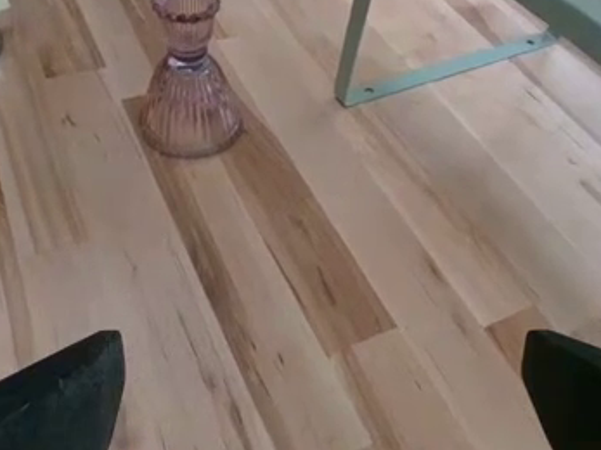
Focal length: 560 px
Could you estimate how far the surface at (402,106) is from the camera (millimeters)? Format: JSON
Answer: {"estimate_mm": 425}
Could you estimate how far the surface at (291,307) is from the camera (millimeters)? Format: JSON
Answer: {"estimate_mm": 303}
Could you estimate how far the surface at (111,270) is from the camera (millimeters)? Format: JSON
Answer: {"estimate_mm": 306}
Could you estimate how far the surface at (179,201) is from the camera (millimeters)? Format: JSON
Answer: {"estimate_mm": 343}
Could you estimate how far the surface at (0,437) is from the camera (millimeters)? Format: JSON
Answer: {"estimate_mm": 64}
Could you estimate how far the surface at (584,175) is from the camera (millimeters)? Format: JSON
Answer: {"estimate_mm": 397}
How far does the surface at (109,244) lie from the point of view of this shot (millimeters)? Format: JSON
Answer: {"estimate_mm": 317}
